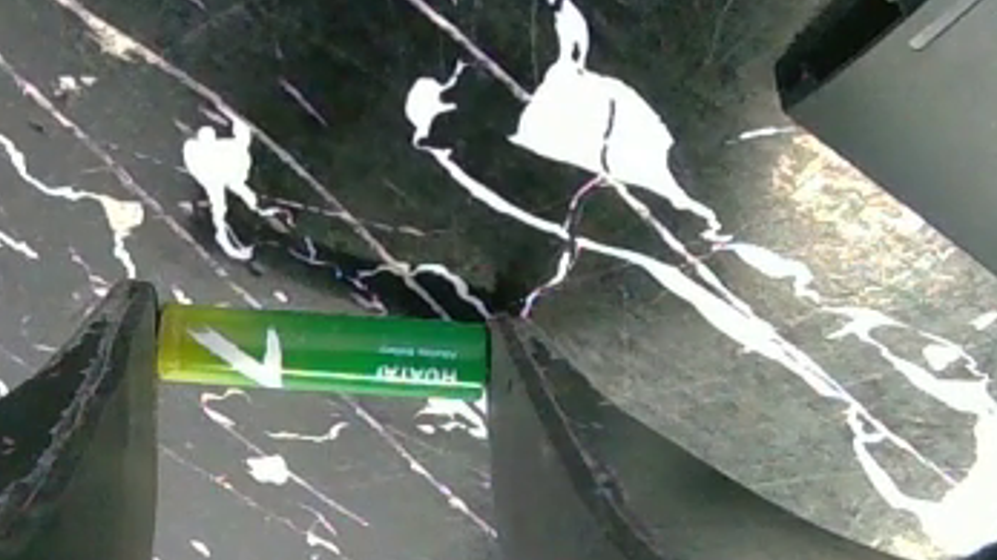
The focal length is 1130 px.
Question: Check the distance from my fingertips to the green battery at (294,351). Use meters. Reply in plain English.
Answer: The straight-line distance between the gripper tips and the green battery at (294,351) is 0.008m.

